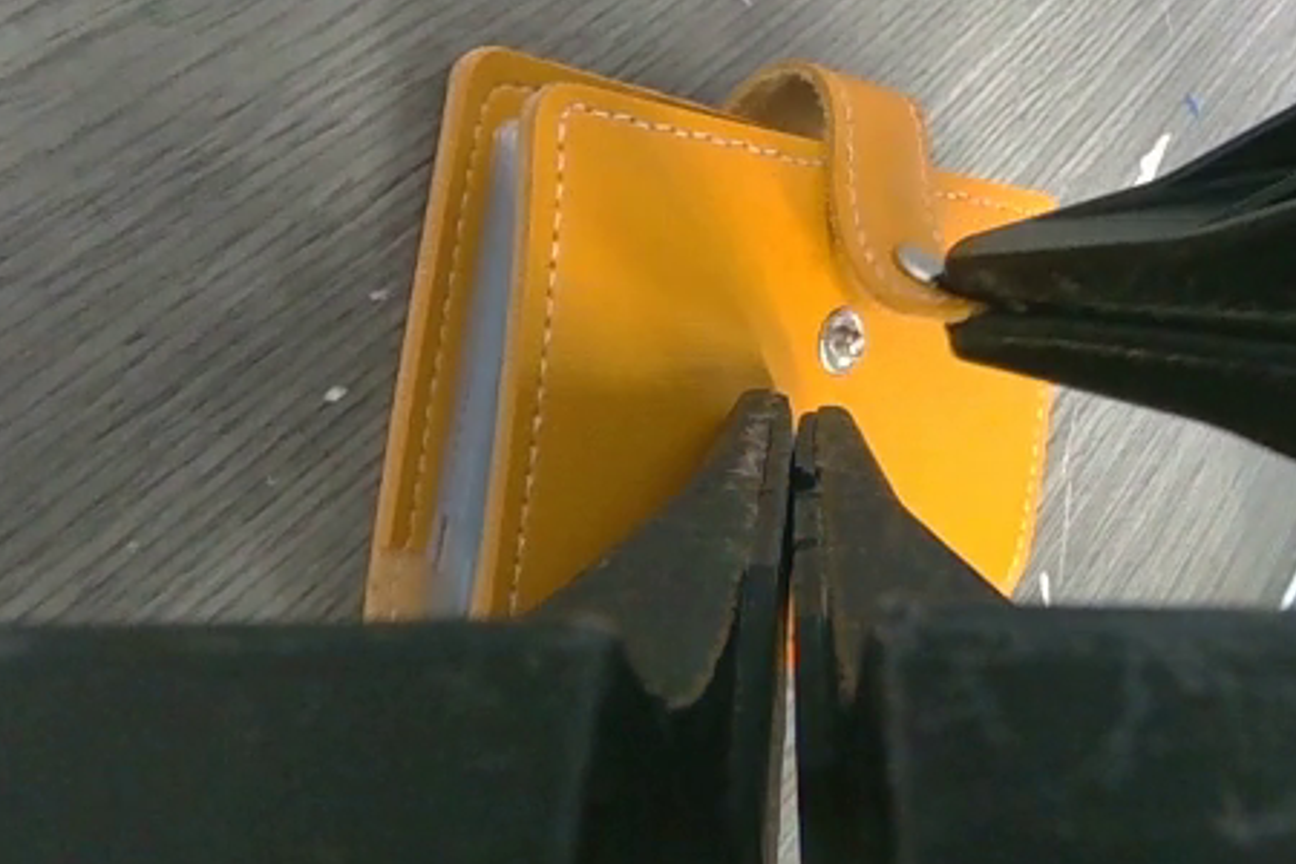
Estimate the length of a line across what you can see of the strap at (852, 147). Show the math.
True span ≈ 3.4 cm
Edges: (788, 60), (937, 262)
Span in pixels = √((937 - 788)² + (262 - 60)²) = 251 px
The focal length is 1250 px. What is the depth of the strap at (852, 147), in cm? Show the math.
Distance from the camera = focal length · true span / span in pixels = 1250 · 3.4 / 251 = 16.9 cm
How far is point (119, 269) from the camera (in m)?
0.12
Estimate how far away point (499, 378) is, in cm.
12.6
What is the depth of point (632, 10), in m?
0.16
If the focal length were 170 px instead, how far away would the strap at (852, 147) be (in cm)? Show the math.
Distance from the camera = focal length · true span / span in pixels = 170 · 3.4 / 251 = 2.3 cm
